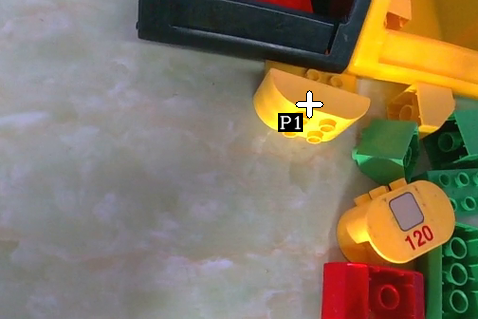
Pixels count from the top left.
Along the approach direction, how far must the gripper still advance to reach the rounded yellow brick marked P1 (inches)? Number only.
5.4

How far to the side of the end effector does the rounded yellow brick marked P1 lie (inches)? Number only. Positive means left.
-1.0

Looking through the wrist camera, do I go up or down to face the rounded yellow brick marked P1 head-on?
up

